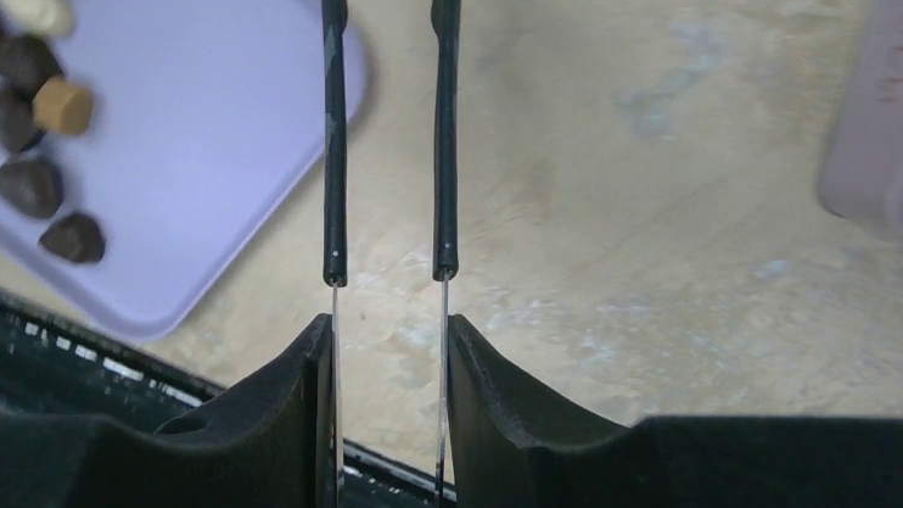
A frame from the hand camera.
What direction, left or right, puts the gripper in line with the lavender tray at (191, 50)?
Left

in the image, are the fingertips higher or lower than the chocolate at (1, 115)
Lower

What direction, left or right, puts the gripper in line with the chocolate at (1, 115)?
Left

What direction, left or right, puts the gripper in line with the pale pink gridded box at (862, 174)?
Right

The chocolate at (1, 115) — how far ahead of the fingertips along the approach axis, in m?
0.141 m

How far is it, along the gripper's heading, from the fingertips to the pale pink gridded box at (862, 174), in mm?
100 mm

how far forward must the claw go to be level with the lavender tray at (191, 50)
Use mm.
169 mm

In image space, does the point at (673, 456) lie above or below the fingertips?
Below

